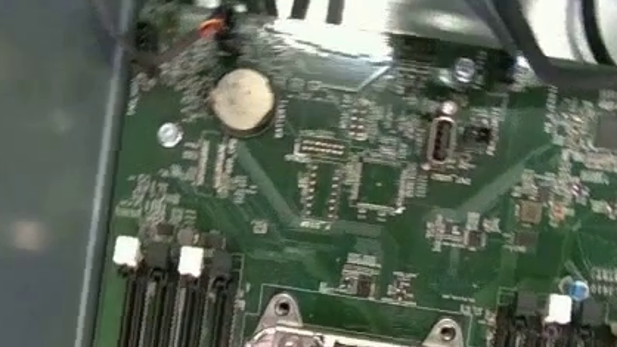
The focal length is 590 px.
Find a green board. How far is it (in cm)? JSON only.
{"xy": [552, 194], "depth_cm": 19.6}
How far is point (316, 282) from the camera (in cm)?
19.8
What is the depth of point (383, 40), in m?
0.196
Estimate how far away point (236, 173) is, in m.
0.198
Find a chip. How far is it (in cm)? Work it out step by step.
Position in the image: (611, 130)
Edge pixels: (608, 149), (616, 113)
Span in pixels = √((616 - 608)² + (149 - 113)²) = 37 px
Actual span ≈ 1.2 cm
Distance = focal length · actual span / span in pixels = 590 · 1.2 / 37 = 19.1 cm
